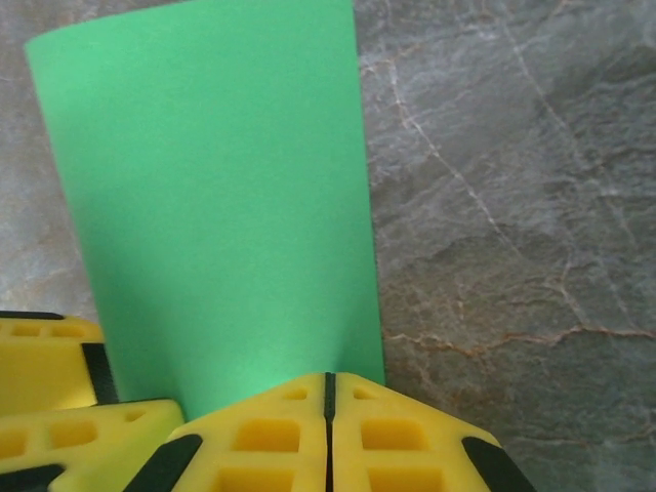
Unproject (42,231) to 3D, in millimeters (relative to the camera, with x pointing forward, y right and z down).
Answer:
(173, -126, -5)

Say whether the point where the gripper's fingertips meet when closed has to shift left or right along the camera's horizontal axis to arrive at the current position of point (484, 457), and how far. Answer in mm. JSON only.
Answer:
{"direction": "right", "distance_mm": 22}

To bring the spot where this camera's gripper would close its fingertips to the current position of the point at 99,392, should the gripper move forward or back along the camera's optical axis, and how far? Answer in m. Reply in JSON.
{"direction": "forward", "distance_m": 0.044}

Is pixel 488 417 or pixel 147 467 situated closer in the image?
pixel 147 467

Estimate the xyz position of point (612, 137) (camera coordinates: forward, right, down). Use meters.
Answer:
(0.058, 0.041, -0.015)

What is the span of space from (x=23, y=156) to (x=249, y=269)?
13.7cm

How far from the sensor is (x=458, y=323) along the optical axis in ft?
0.256

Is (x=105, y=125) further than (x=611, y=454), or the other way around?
(x=105, y=125)

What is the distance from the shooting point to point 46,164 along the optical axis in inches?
6.17

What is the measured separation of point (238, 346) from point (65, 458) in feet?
0.137

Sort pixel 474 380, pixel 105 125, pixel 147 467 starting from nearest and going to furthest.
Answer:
pixel 147 467
pixel 474 380
pixel 105 125

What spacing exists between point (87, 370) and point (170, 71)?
10.3 cm

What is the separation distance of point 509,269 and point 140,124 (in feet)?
0.294

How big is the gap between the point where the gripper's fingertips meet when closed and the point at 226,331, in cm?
3.2

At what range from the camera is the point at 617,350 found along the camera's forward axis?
6.4 centimetres

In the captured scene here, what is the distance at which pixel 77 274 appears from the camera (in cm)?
16.4

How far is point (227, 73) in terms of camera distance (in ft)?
0.289

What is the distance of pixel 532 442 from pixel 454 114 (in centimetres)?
6.3

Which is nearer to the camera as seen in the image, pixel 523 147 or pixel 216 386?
pixel 523 147

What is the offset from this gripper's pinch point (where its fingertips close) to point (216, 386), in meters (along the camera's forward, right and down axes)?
(0.016, -0.032, 0.004)

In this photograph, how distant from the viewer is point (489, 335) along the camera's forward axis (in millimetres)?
75

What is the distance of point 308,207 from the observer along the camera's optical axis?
0.088 meters

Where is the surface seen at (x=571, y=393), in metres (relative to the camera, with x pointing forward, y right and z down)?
(0.070, 0.042, 0.026)

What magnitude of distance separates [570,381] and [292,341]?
5.8cm

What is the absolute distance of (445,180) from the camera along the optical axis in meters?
0.073

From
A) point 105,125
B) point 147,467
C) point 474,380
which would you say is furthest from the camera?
point 105,125

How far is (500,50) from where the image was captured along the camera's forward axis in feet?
0.208
